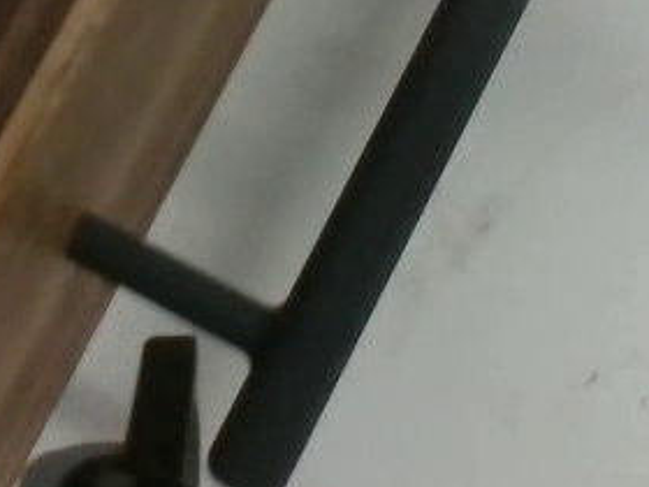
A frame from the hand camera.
From the camera, how far is the handle at (453, 77), in centimeters? Number only. 24.6
The point at (448, 270) vs the point at (130, 260), which is nearer the lens? point at (130, 260)
How far into the scene is the point at (281, 351), counting from the camera, in centimeters? Number only. 24.3
When you look at this picture and think about how far things are from the camera, which would you say is nearer, the point at (45, 316) or the point at (566, 335)? point at (45, 316)
Estimate depth: the point at (455, 309). I need it in centimeters. Number only. 32.4
Roughly how far is the point at (281, 351) from the handle at (453, 77) in the actual scene, in centimeters? Number only. 5.6
